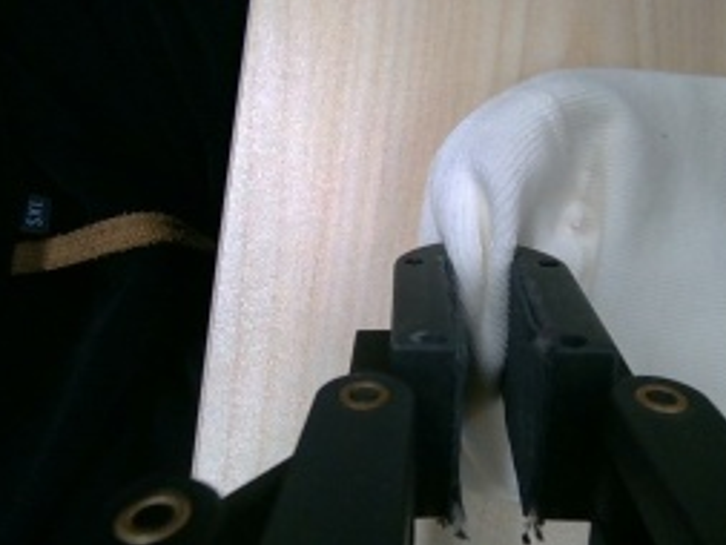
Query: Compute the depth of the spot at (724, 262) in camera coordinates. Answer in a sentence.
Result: It's about 9.5 centimeters away.
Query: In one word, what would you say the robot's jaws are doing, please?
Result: Gripping
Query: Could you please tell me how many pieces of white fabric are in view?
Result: There is one piece of white fabric in view.
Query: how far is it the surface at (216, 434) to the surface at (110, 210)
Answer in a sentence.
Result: I'd say 13.5 centimeters.
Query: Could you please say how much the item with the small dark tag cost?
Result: Can't tell from the photo.
